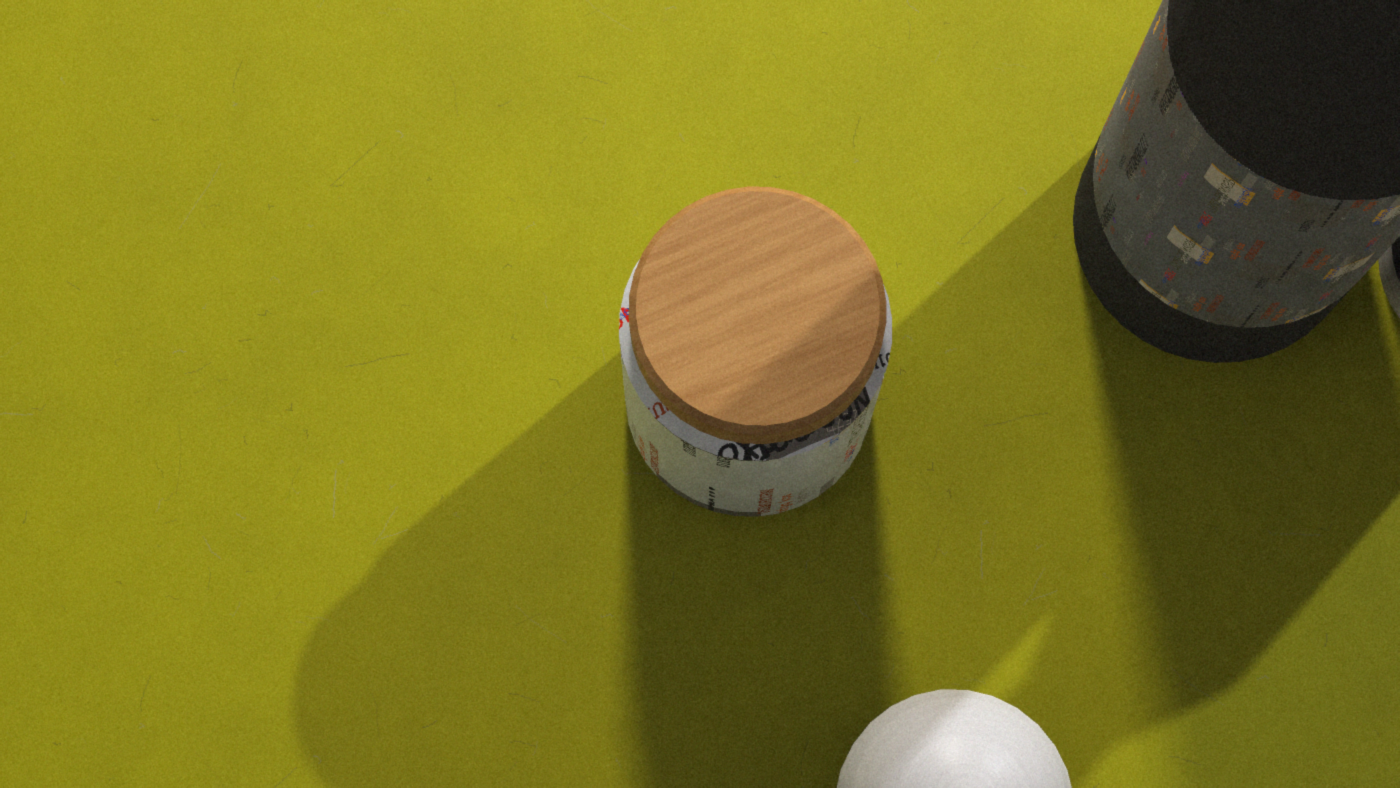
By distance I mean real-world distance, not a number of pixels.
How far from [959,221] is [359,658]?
0.227 meters

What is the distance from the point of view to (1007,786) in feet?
2.183

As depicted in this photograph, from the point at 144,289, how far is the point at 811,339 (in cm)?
22.9

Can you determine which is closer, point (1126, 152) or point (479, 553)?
point (1126, 152)

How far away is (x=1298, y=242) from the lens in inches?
25.41

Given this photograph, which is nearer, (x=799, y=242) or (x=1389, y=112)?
(x=1389, y=112)

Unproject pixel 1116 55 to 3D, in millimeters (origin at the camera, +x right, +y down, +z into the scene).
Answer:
(132, -107, 786)

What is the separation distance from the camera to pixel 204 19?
2.583ft

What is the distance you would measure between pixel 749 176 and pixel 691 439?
134 mm

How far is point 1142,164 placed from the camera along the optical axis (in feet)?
2.199

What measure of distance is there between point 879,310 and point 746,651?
0.131 meters

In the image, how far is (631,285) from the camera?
2.173ft

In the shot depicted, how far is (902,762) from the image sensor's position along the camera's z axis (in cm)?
67.1

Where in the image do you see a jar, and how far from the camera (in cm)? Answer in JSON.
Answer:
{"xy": [753, 350], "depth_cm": 65.6}

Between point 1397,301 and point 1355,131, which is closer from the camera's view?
point 1355,131

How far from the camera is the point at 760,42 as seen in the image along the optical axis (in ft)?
2.581

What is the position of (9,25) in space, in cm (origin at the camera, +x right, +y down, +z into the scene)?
(-21.9, -11.7, 78.7)

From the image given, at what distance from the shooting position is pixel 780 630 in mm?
741
